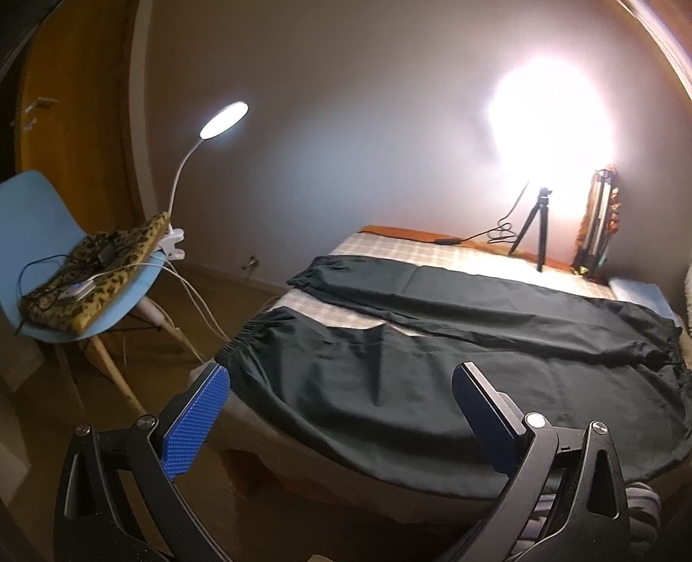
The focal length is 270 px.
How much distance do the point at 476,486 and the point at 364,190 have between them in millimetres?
730

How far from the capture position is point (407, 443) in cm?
21.2

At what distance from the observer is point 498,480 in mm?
161

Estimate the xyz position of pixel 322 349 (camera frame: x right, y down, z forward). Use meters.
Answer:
(-0.022, 0.088, 0.330)

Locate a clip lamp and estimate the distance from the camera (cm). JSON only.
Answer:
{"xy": [225, 119], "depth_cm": 40.6}

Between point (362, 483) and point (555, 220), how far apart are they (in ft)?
2.406

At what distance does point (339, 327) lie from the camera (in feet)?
1.217

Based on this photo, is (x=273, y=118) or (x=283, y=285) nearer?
(x=273, y=118)

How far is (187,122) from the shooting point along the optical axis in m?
0.859

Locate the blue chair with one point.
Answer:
[30, 208]

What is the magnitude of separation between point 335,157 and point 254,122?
33.3cm

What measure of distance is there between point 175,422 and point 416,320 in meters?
0.353

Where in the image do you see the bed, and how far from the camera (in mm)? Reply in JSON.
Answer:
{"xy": [389, 249], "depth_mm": 620}

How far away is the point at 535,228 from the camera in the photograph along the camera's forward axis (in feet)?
1.781

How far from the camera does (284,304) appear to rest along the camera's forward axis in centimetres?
44.0

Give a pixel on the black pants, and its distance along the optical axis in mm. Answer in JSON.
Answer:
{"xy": [433, 346], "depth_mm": 328}

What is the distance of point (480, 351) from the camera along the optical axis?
12.32 inches

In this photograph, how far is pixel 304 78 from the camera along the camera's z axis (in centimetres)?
61.3

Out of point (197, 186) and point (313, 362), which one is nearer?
point (313, 362)

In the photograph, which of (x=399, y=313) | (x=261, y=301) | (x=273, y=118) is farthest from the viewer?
(x=261, y=301)

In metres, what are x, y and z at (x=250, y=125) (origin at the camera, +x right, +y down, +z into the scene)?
(-0.309, -0.536, 0.766)
